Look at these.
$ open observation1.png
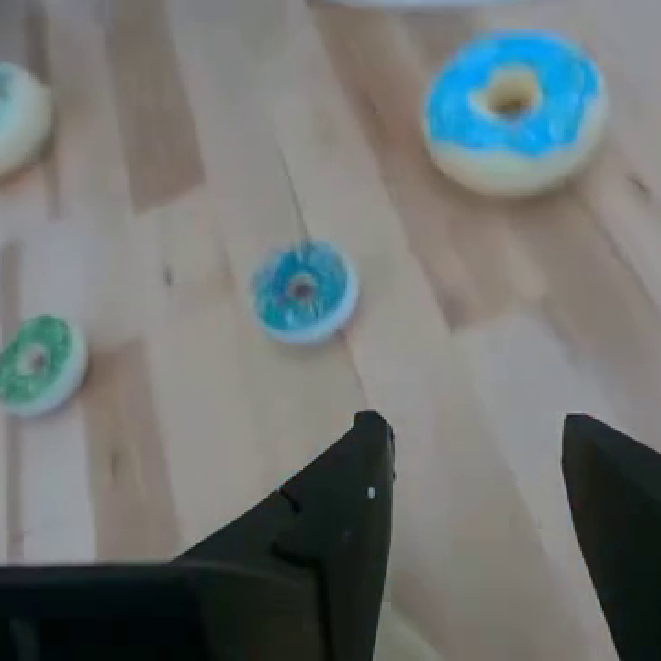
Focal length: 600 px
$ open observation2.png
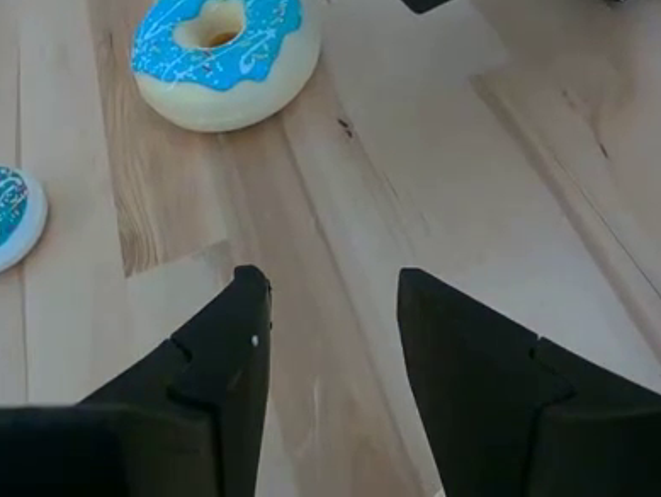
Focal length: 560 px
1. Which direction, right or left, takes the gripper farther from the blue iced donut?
right
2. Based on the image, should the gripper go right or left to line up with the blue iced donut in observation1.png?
right
